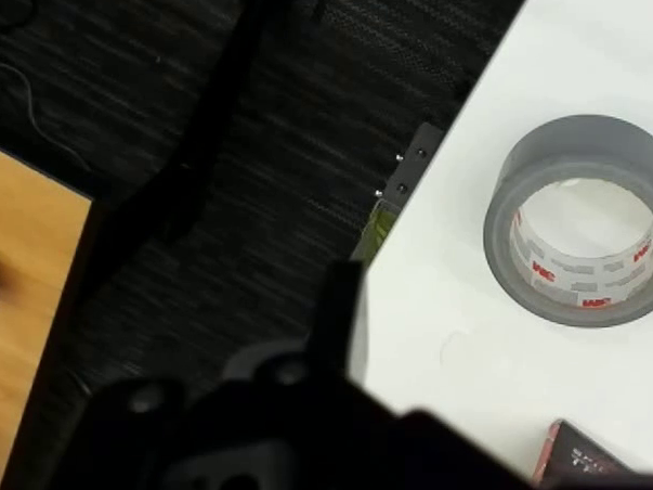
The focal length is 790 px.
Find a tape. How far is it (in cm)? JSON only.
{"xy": [586, 227], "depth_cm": 44.8}
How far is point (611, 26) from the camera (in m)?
0.40
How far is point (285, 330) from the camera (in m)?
1.54
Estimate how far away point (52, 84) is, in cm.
138.0
